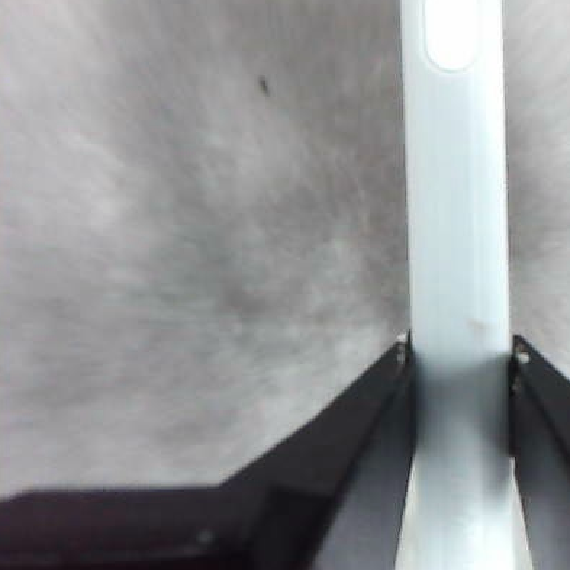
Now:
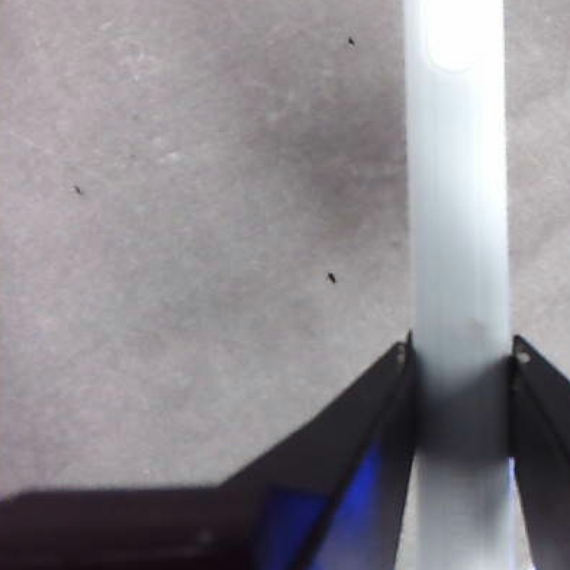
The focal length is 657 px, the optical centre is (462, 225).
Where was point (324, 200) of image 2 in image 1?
[177, 371]
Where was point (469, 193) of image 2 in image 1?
moved
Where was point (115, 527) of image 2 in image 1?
on the gripper
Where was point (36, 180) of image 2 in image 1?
out of view
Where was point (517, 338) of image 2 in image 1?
on the gripper
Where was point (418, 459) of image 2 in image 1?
moved
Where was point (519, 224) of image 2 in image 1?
hidden
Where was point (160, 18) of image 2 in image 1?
out of view
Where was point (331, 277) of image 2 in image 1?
hidden
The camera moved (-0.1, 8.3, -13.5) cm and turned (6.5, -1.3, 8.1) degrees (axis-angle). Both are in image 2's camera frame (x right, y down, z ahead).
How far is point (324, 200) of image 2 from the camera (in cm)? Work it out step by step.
Same point in image 1: (177, 371)
Lens distortion: small
Corrected for the turn = (177, 371) rotated by (-6.5, 1.3, -8.1) degrees = (214, 489)
Parallax in y = 489 - 200 = 289 px
Pixels from centre = 489 - 225 = 264 px
Depth = (focal length * move down - pixels from centre * move ahead) / parallax = (657 * 8.3 - 264 * (-13.5)) / 289 = (5453.1 - (-3564)) / 289 = 9017.1 / 289 = 31.2 cm
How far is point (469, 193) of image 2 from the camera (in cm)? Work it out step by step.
Same point in image 1: it moved, so can't triangulate
Depth by eye ≈ 11.5 cm
